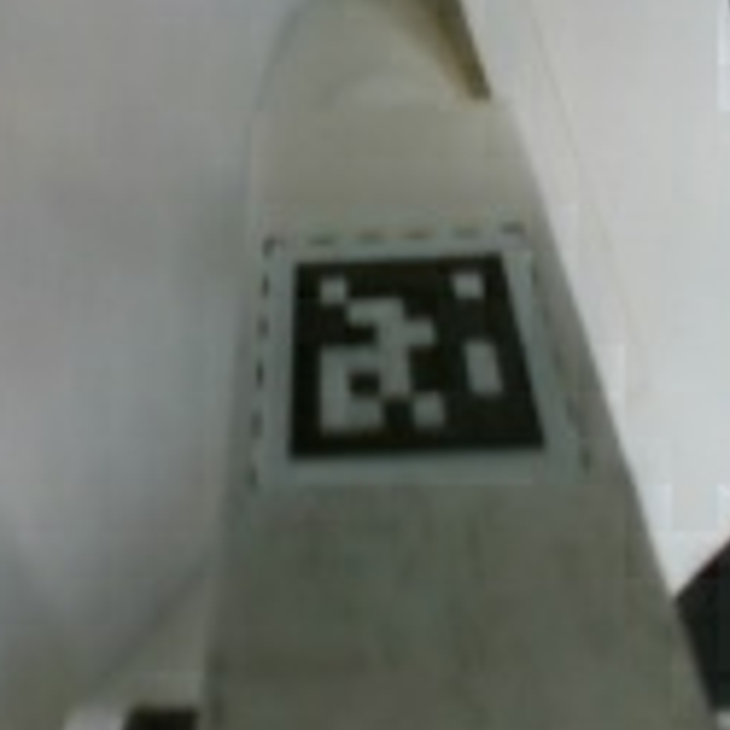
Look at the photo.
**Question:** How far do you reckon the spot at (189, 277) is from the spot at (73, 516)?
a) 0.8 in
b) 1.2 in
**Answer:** b) 1.2 in

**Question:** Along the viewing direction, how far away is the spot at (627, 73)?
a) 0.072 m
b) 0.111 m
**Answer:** b) 0.111 m

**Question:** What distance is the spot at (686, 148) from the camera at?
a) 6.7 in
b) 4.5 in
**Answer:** b) 4.5 in

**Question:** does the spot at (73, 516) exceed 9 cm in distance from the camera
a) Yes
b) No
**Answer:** a) Yes

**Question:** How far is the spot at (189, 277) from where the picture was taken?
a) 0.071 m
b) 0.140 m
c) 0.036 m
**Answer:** b) 0.140 m

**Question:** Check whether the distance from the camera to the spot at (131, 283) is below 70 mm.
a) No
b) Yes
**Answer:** a) No

